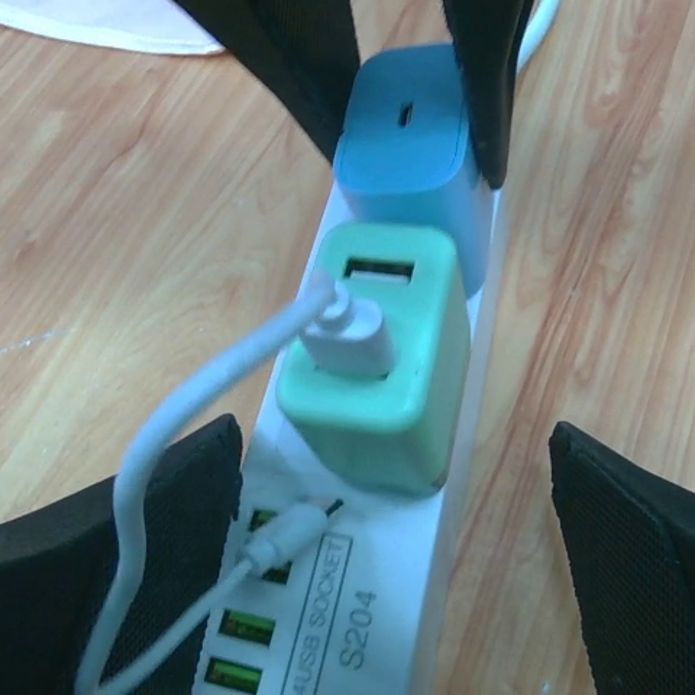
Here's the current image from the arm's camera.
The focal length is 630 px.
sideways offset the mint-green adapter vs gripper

0.3 cm left

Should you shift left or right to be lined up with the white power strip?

Left

